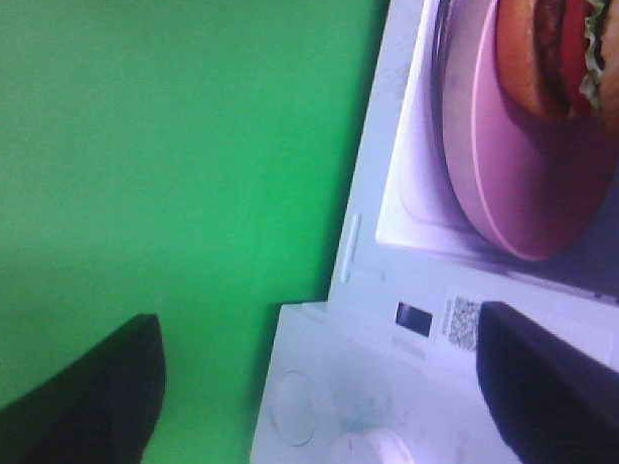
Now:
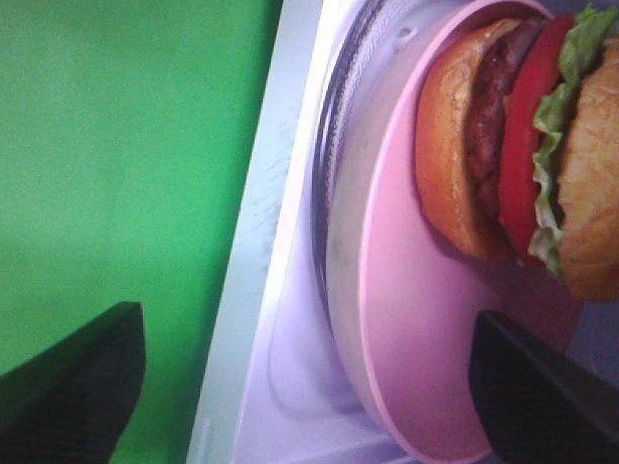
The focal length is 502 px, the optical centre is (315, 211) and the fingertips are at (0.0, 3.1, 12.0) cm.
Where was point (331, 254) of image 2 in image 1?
[450, 88]
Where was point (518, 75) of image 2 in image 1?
out of view
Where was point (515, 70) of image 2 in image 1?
out of view
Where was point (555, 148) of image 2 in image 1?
[599, 13]
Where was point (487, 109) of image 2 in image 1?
out of view
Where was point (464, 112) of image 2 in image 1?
[535, 1]
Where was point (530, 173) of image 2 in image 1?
[583, 32]
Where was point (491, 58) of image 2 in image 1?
out of view
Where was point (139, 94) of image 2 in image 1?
out of view
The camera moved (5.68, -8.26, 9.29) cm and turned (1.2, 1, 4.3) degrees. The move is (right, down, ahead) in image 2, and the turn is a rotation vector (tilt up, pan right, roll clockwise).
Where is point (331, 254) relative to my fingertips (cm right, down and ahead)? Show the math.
Same point in image 1: (450, 88)
Lens distortion: small
Without the rotation = (450, 88) rotated by (-1.2, -1, -4.3) degrees = (431, 90)
Disparity in y = 90 − 254 = -164 px
Pixels from centre = 90 − 211 = -121 px
Depth = (focal length × move down − pixels from centre × move ahead) / disparity = (502 × (-8.26) − (-121) × 9.29) / (-164) = (-4146.52 − (-1124.09)) / (-164) = -3022.43 / (-164) = 18.4 cm
Right of the camera = (x − centre x) × depth / focal length = (331 − 315) × 18.4 / 502 = 0.6 cm
Down from the camera = (y − centre y) × depth / focal length = (254 − 211) × 18.4 / 502 = 1.6 cm
Offset = (right, down, depth) − fingertips = (0.6, 1.6, 18.4) − (0.0, 3.1, 12.0) = (0.6, -1.5, 6.4) cm
Between the fingers? no
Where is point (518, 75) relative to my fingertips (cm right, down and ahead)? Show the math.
Same point in image 1: out of view, so can't triangulate
Depth by eye ≈ 17.4 cm
Right of the camera = (x − centre x) × depth / focal length = (518 − 315) × 17.4 / 502 = 7.0 cm
Down from the camera = (y − centre y) × depth / focal length = (75 − 211) × 17.4 / 502 = -4.7 cm
Offset = (right, down, depth) − fingertips = (7.0, -4.7, 17.4) − (0.0, 3.1, 12.0) = (7.0, -7.8, 5.4) cm
Between the fingers? no
